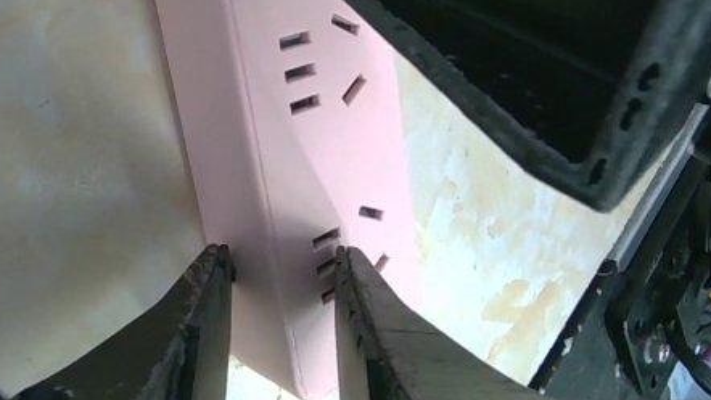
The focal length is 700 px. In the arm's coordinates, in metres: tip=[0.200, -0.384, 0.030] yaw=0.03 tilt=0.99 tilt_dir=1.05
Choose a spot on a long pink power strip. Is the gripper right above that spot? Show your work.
Long pink power strip: pixel (282, 65)
Going straight down, the gripper lands at: (281, 263)
Error right in the picture ~ -0.009 m
Error up in the picture ~ 0.041 m
Picture right, in the arm's axes = (cos(yaw), sin(yaw)) = (cos(0.03), sin(0.03)) = (1.000, 0.030)
Picture up, in the arm's axes = (-sin(yaw), cos(yaw)) = (-0.030, 1.000)
Move = error right * picture right + error up * picture up = -0.009 * (1.000, 0.030) + 0.041 * (-0.030, 1.000) = (-0.010, 0.041) m
Goal = tip + move = (0.200, -0.384) + (-0.010, 0.041) = (0.190, -0.343) m
Distance to move = sqrt((-0.010)**2 + 0.041**2) = 0.042 m
Lined up (within 0.02 m)? 0.042 >= 0.02, so no
